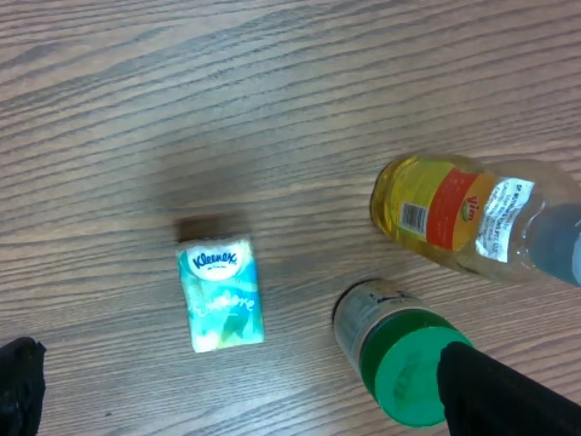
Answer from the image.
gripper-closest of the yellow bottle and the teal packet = The yellow bottle
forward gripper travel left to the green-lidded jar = 10.8 centimeters
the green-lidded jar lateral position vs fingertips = Right 8.2 centimeters
